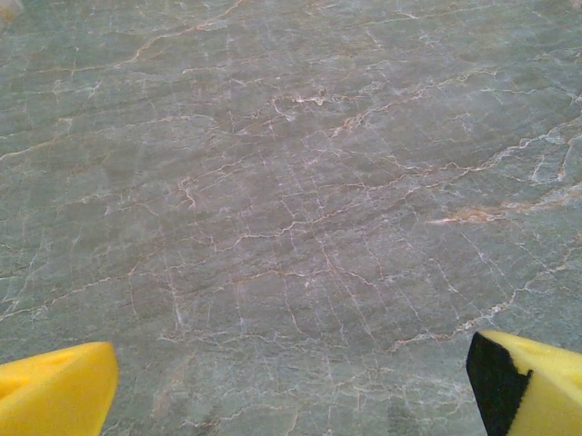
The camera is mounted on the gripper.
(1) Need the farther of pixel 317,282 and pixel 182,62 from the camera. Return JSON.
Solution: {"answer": "pixel 182,62"}
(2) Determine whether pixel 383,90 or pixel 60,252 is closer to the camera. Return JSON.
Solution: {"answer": "pixel 60,252"}
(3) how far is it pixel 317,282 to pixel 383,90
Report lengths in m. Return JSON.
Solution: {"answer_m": 0.152}
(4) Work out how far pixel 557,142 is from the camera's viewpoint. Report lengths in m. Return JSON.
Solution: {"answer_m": 0.210}
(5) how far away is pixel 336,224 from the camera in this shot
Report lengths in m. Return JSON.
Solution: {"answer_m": 0.186}
